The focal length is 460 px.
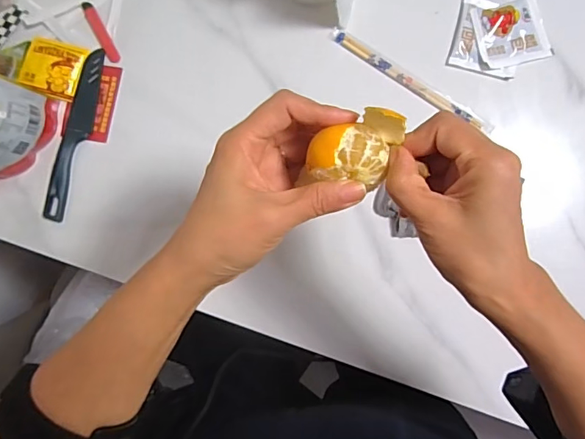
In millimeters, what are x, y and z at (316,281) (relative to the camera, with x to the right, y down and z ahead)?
(29, 68, 528)

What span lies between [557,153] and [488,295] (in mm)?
346

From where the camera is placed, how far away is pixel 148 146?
1.800 ft

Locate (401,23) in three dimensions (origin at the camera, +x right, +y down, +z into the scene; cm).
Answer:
(13.0, -23.4, 51.3)

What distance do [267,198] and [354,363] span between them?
319mm

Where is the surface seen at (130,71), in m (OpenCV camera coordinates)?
(-0.186, -0.174, 0.546)

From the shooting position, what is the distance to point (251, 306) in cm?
53.5

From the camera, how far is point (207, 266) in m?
0.261

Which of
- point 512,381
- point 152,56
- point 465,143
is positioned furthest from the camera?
point 152,56

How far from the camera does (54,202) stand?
549mm

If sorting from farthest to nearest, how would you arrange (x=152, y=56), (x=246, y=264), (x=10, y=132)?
(x=152, y=56), (x=10, y=132), (x=246, y=264)

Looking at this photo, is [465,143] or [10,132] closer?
[465,143]

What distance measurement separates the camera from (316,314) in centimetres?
52.7

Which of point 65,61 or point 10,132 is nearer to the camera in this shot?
point 10,132

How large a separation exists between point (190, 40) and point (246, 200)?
35.5cm

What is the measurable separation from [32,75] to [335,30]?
349 millimetres

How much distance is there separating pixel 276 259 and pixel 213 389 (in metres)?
0.148

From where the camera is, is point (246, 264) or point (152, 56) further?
point (152, 56)

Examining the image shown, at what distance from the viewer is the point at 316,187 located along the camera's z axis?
26.2 cm

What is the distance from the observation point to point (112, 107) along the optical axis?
1.800 feet

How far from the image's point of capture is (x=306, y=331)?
52.8 centimetres

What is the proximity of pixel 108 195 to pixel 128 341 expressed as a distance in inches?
12.90

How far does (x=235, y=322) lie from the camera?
537 millimetres
